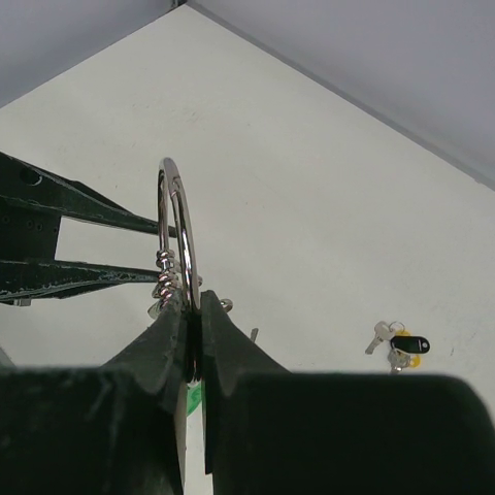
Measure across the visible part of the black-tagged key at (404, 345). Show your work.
Actual size ≈ 4.8 cm
Opposite edges: (391, 345), (429, 345)
Size in the image = 429 - 391 = 38 px
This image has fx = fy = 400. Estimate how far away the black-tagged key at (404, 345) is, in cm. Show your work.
Depth = focal length * actual size / size in the image = 400 * 4.8 / 38 = 50.5 cm
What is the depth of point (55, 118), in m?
0.721
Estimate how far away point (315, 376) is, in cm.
3.4
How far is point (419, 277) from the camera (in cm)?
56.8
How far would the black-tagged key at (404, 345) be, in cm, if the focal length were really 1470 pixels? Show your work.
Depth = focal length * actual size / size in the image = 1470 * 4.8 / 38 = 185.7 cm
